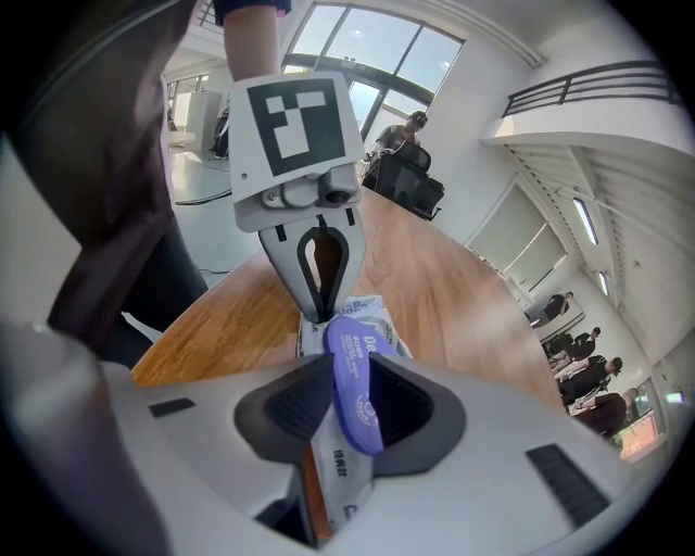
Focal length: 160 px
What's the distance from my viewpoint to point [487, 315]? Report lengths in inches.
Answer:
Point [487, 315] is at a depth of 14.4in.
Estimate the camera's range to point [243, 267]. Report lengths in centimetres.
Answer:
The range from the camera to point [243, 267] is 19.3cm.
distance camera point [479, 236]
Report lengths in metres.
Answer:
The distance between the lens and point [479, 236] is 3.423m.
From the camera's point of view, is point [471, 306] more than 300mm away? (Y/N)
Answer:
Y
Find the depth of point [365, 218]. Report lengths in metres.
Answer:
Along the camera's viewing axis, point [365, 218] is 0.477m out.
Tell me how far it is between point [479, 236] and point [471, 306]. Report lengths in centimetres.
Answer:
A string stretched from point [479, 236] to point [471, 306] would measure 437.3cm.
